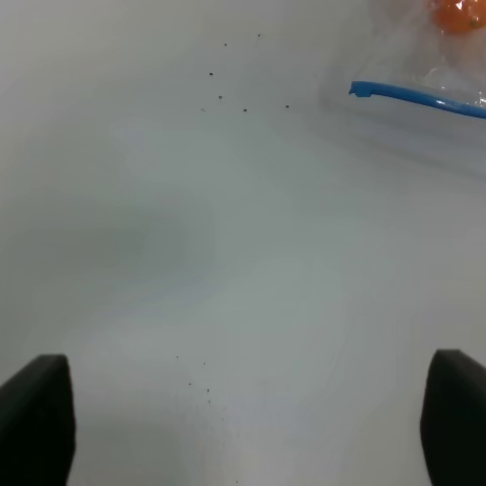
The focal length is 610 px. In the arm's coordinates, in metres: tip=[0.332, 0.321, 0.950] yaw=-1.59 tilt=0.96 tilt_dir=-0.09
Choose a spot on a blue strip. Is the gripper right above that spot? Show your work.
Blue strip: at (360, 88)
Spot straight below the gripper: below the image
Offset right in the image ~ 0.129 m
Offset up in the image ~ 0.339 m
Image right, in the arm's axes = (cos(yaw), sin(yaw)) = (cos(-1.59), sin(-1.59)) = (-0.019, -1.000)
Image up, in the arm's axes = (-sin(yaw), cos(yaw)) = (1.000, -0.019)
Move = offset right * image right + offset up * image up = 0.129 * (-0.019, -1.000) + 0.339 * (1.000, -0.019) = (0.337, -0.135) m
Goal = tip + move = (0.332, 0.321) + (0.337, -0.135) = (0.669, 0.186) m
Length of the move = sqrt(0.337**2 + (-0.135)**2) = 0.363 m
Lined up (within 0.02 m)? 0.363 >= 0.02, so no
